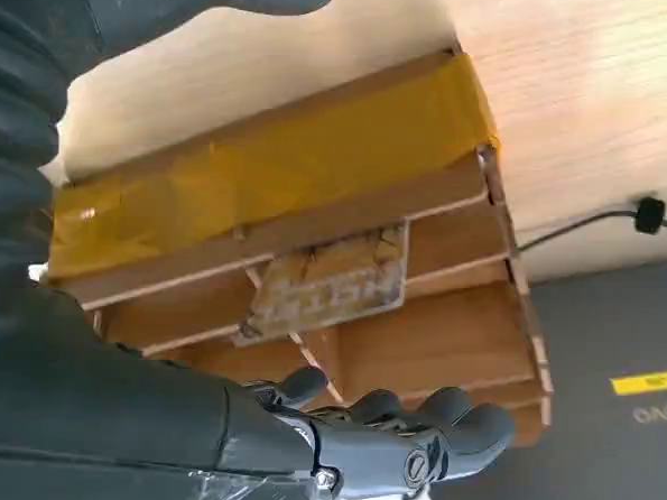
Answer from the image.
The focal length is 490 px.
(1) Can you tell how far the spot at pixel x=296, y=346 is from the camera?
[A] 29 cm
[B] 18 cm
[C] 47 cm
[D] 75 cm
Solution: A
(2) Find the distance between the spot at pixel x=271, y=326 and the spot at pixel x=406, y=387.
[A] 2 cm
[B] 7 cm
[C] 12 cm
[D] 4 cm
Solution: C
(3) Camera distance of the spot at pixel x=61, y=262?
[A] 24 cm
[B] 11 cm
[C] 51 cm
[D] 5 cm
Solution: A
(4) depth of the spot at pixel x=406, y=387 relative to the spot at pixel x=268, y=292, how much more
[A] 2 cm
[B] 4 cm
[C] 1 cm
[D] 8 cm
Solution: D
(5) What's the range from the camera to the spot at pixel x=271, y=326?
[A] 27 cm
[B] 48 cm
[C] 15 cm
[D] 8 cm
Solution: C
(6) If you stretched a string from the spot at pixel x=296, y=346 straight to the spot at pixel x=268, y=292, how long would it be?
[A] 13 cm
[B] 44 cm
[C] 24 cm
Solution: A
